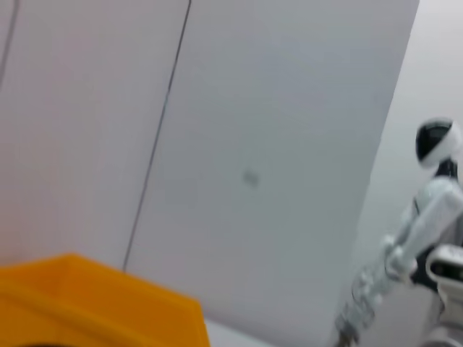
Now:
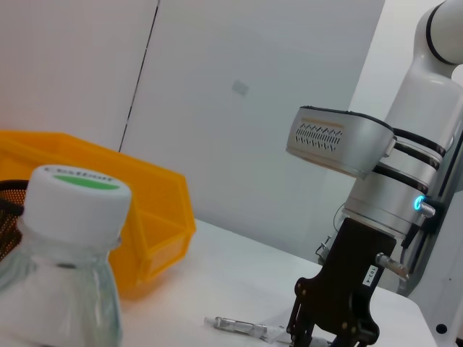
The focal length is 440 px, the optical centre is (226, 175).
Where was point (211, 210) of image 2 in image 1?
[226, 306]
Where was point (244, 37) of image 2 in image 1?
[254, 129]
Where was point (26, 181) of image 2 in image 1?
[31, 342]
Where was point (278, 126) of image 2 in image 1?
[292, 216]
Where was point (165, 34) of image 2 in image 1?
[174, 127]
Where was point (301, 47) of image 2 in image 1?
[311, 137]
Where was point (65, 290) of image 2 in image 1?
out of view
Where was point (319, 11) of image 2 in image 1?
[328, 101]
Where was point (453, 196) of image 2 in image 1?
out of view
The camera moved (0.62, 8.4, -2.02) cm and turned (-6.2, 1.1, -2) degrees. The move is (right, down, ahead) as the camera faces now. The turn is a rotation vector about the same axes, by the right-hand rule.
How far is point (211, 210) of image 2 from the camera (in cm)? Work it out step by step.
Same point in image 1: (226, 306)
Lens distortion: small
Corrected for the turn = (226, 306) rotated by (6.2, -1.1, 2) degrees = (214, 255)
Shift in y = 255 - 210 = 45 px
Pixels from centre = 255 - 175 = 80 px
Depth = (focal length * move down - pixels from centre * move ahead) / shift = (440 * 8.4 - 80 * (-2.02)) / 45 = (3696 - (-161.6)) / 45 = 3857.6 / 45 = 85.7 cm
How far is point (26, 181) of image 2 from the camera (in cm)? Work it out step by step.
Same point in image 1: (31, 342)
Lens distortion: small
Corrected for the turn = (31, 342) rotated by (6.2, -1.1, 2) degrees = (23, 284)
Shift in y = 284 - 181 = 103 px
Pixels from centre = 284 - 175 = 109 px
Depth = (focal length * move down - pixels from centre * move ahead) / shift = (440 * 8.4 - 109 * (-2.02)) / 103 = (3696 - (-220.18)) / 103 = 3916.18 / 103 = 38.0 cm
